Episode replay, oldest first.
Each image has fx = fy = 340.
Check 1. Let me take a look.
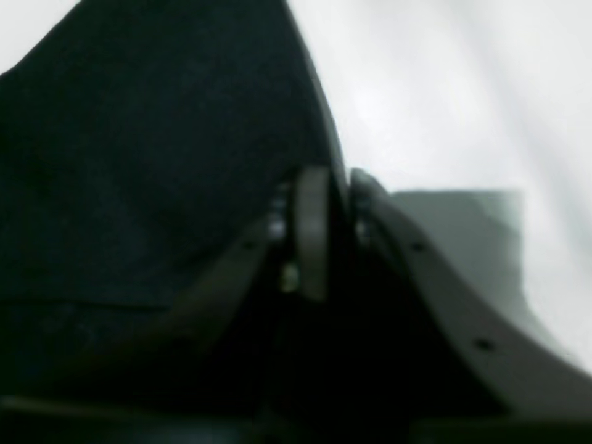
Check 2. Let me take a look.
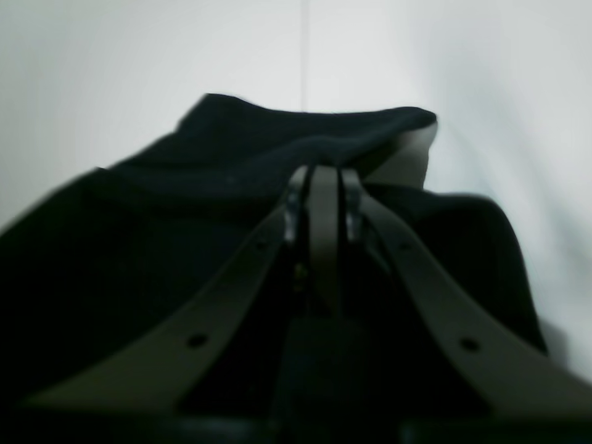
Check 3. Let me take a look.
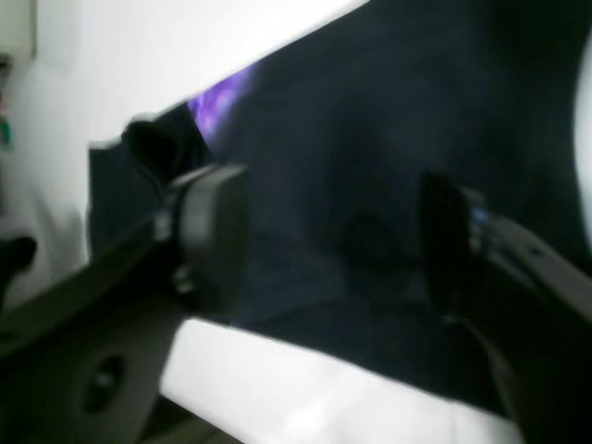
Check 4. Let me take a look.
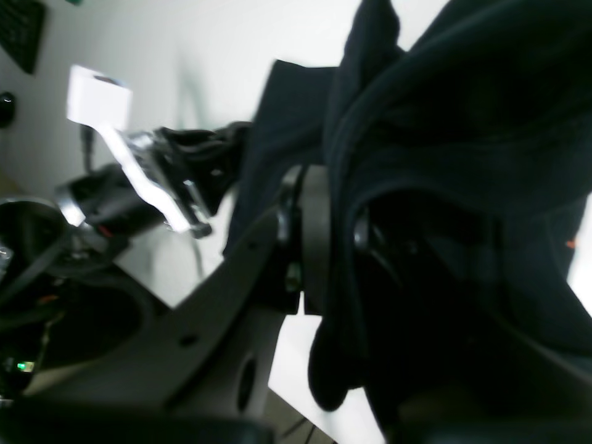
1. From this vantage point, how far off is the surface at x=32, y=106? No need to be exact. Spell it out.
Sixty-nine centimetres.
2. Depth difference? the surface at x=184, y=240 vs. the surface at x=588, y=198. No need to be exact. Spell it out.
Twenty-two centimetres.
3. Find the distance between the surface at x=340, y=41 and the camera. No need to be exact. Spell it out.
Twenty-seven centimetres.
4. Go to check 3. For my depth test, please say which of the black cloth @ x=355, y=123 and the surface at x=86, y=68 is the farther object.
The surface at x=86, y=68.
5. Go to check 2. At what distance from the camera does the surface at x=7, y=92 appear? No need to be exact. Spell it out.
Thirty-nine centimetres.
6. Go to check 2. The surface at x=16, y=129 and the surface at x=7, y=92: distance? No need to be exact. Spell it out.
Five centimetres.
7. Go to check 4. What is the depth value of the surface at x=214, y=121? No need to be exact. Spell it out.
Thirty-six centimetres.
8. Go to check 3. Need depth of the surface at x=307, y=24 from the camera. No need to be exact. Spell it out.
Twenty-one centimetres.
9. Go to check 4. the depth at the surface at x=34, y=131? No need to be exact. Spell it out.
Sixty-eight centimetres.
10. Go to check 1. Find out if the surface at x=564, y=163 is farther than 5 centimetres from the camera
Yes.
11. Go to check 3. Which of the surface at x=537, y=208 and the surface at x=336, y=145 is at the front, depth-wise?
The surface at x=537, y=208.
